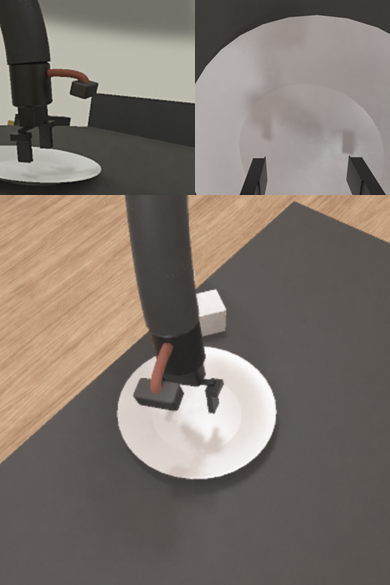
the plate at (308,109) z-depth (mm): 149
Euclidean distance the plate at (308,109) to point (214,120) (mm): 96
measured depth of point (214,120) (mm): 162
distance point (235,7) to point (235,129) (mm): 121
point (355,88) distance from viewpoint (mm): 134
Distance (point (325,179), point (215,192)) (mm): 121
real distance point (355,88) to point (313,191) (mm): 112
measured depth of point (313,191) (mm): 162
